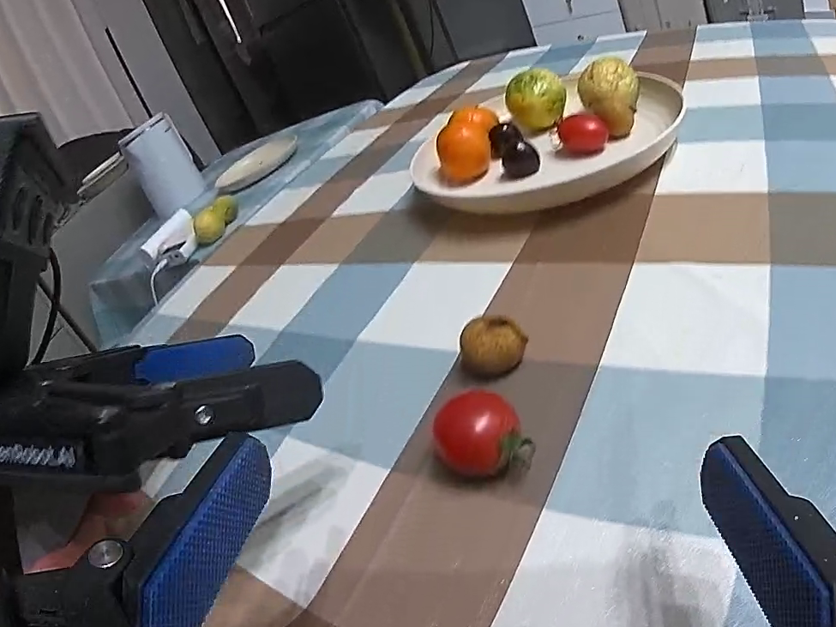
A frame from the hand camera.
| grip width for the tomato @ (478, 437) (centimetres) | 3.2 |
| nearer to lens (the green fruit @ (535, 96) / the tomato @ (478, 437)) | tomato |
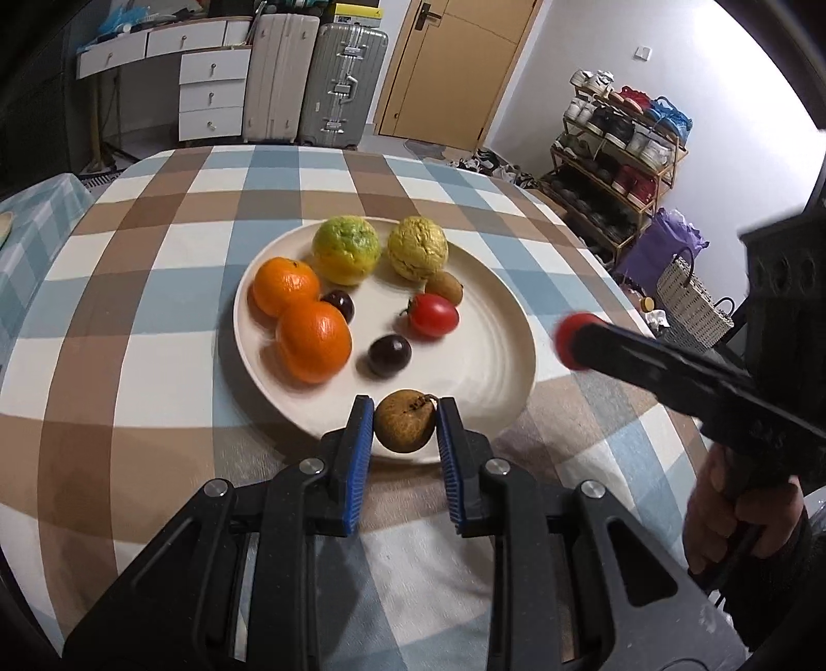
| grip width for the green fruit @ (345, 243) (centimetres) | 5.2 |
